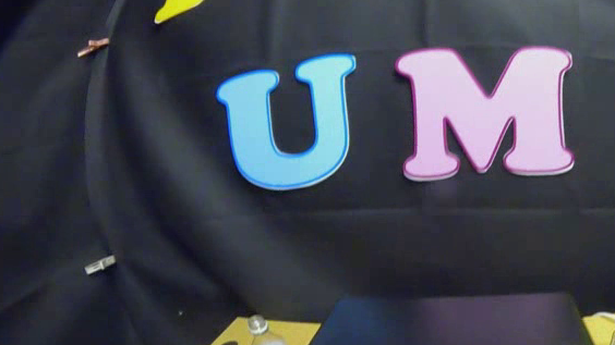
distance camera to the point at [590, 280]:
22.1 in
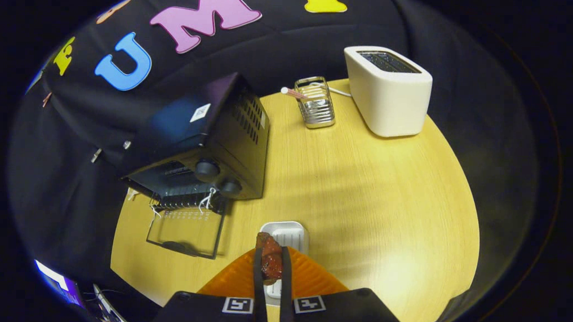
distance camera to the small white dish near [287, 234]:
10.7 in
